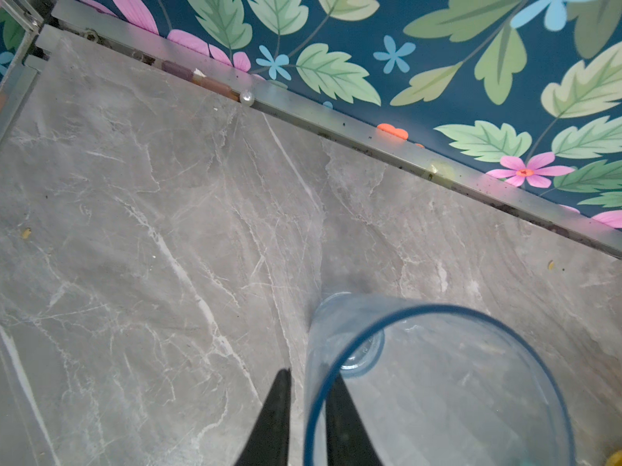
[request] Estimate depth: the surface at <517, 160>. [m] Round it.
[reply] Looks like 0.24 meters.
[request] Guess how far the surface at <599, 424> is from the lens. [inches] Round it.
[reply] Roughly 9 inches.
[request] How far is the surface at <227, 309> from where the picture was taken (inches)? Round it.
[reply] Estimated at 8 inches.
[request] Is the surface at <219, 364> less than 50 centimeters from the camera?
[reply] Yep
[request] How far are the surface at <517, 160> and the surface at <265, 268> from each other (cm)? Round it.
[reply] 25 centimeters
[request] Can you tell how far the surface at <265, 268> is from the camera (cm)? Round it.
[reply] That's 21 centimeters.
